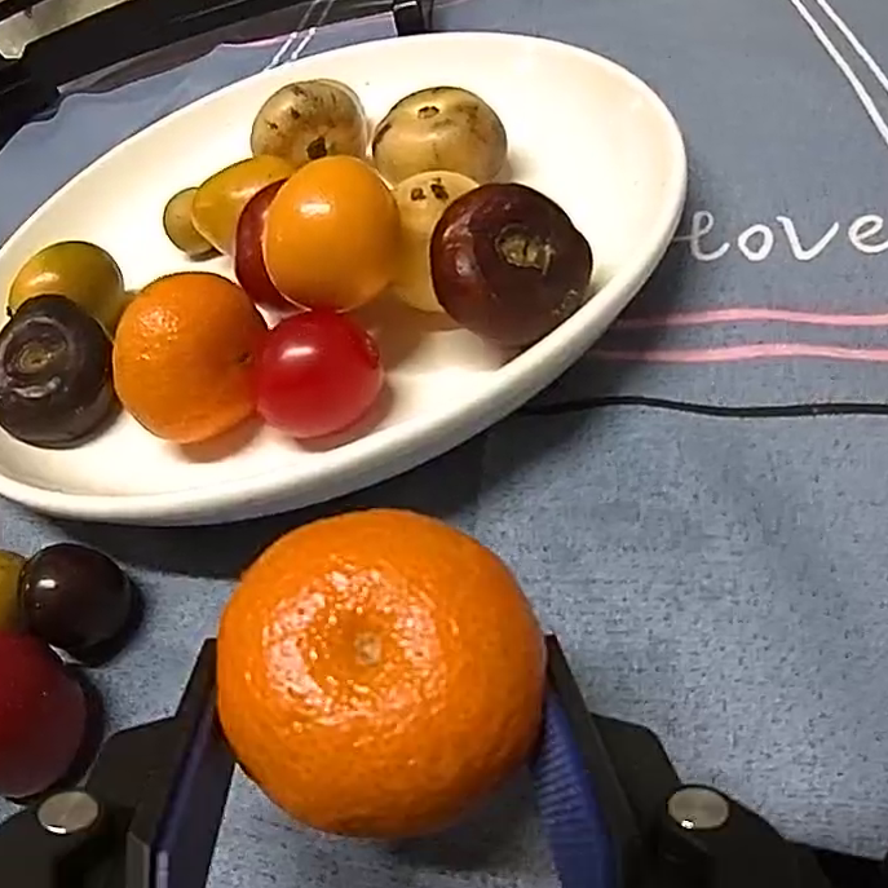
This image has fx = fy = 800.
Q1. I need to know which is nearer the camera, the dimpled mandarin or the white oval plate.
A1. the dimpled mandarin

